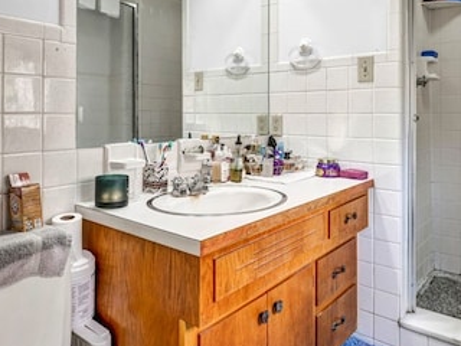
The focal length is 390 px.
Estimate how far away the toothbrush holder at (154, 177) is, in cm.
143.7
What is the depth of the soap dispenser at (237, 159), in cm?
168.0
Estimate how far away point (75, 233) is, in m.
1.15
